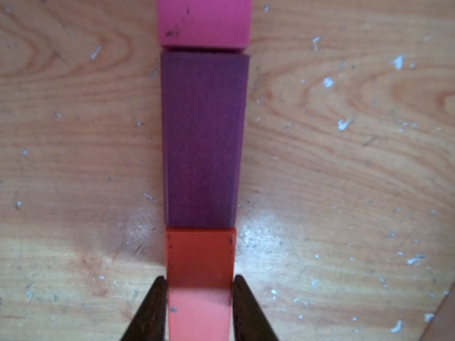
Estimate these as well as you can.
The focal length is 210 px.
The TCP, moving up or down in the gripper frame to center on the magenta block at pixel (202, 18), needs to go 9.8 centimeters up.
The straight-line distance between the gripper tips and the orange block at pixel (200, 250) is 2.3 centimeters.
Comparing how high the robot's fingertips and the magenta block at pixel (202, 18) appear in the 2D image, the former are lower.
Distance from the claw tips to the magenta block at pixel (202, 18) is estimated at 9.9 centimeters.
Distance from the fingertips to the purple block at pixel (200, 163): 5.6 centimeters.
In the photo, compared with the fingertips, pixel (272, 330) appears lower.
